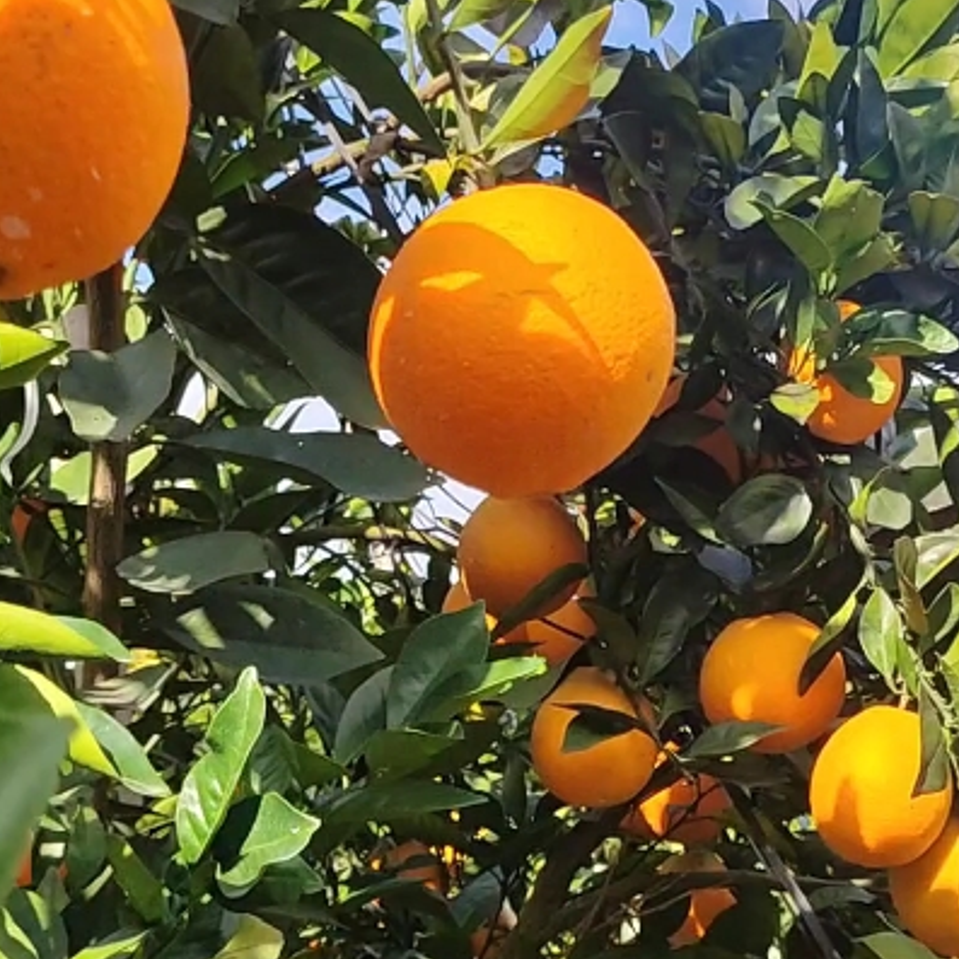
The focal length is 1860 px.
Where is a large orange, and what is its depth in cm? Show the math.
Location: (522, 341)
Endpoints: (457, 479), (588, 199)
Size in pixels = sqrt((588 - 457)^2 + (479 - 199)^2) = 309 px
Actual size ≈ 8.8 cm
Depth = focal length * actual size / size in pixels = 1860 * 8.8 / 309 = 53.0 cm
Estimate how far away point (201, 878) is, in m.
0.52
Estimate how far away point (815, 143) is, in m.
0.78
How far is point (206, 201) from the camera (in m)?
0.58
